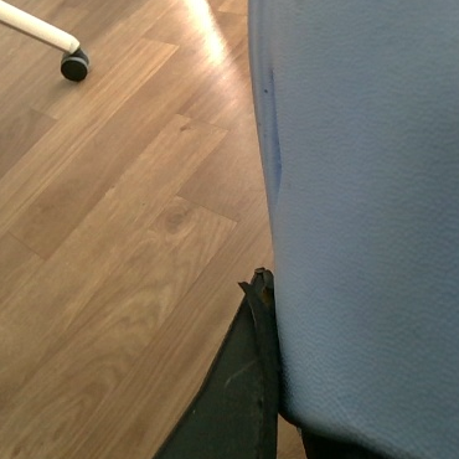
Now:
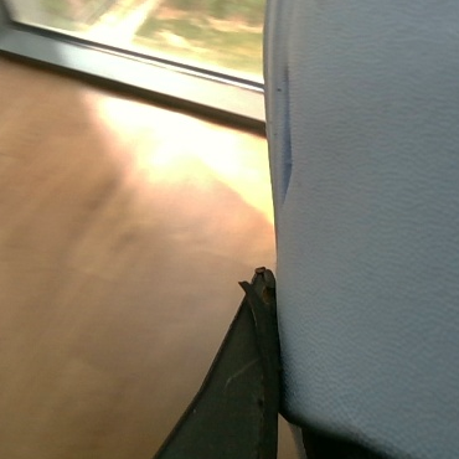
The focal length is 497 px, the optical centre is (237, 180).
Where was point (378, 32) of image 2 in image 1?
moved
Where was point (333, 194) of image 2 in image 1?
moved
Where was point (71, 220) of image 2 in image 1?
hidden
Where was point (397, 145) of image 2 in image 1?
moved
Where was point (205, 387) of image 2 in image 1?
on the gripper
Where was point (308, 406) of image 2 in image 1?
on the gripper
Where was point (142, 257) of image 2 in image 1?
hidden
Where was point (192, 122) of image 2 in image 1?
hidden
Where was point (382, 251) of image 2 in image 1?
moved
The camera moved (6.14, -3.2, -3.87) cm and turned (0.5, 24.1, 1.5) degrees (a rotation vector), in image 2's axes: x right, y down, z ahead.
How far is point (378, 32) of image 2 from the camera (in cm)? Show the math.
Same point in image 1: it moved, so can't triangulate
Estimated depth ≈ 6.8 cm
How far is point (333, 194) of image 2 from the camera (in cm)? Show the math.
Same point in image 1: it moved, so can't triangulate
Estimated depth ≈ 7.4 cm
